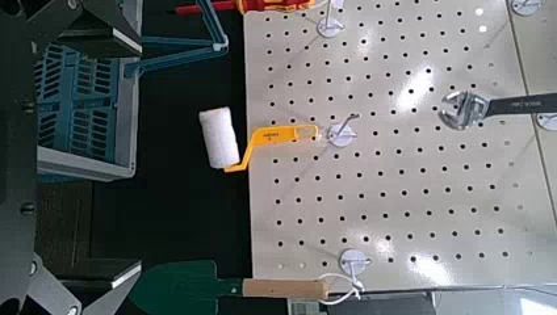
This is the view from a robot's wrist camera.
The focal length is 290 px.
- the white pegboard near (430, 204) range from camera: 15.0 in.
